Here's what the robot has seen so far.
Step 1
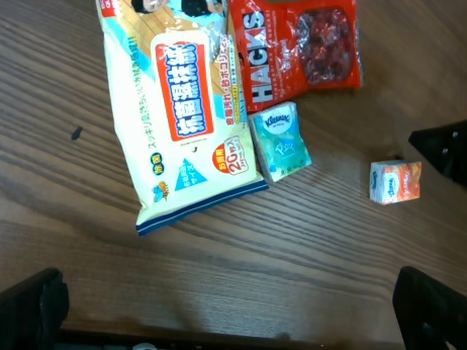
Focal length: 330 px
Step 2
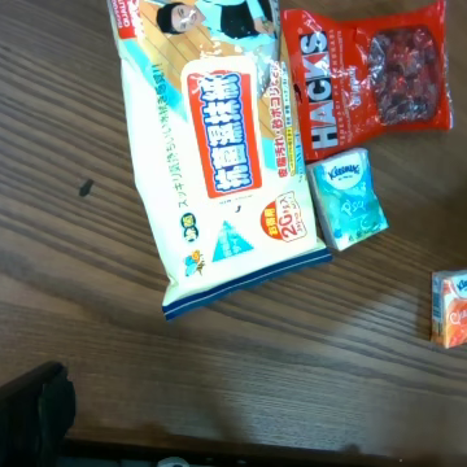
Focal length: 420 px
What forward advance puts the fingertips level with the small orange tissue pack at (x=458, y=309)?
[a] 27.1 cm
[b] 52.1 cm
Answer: [a]
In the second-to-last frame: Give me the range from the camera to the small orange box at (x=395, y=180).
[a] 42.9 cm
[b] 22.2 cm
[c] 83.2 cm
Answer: [a]
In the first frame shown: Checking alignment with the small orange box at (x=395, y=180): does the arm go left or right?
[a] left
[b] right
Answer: [b]
